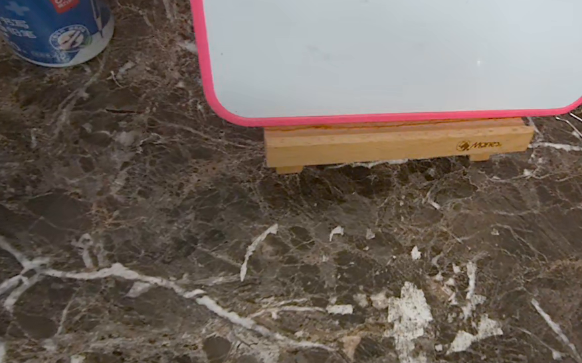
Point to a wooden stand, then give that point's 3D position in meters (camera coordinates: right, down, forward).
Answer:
(401, 143), at (0.073, -0.023, 0.286)

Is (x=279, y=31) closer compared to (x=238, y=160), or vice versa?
(x=279, y=31)

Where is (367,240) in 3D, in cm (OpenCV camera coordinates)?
(5.7, 4.1, 32.4)

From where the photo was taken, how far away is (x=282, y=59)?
26.3cm

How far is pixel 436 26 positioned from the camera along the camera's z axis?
0.834 feet

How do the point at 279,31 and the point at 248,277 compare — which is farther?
the point at 248,277

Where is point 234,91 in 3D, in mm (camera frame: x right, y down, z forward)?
(-29, -49, 276)

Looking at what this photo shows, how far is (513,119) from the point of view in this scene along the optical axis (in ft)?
0.999

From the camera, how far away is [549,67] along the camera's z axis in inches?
10.93

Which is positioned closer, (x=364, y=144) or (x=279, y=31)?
(x=279, y=31)

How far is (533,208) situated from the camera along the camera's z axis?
0.338 metres

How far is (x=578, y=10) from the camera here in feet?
0.820

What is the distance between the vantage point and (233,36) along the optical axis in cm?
25.3

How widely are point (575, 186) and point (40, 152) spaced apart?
1.319 feet

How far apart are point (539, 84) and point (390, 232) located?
0.489 feet

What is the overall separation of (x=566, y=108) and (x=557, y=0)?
0.092 meters

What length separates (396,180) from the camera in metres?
0.341

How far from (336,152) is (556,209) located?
0.205 metres
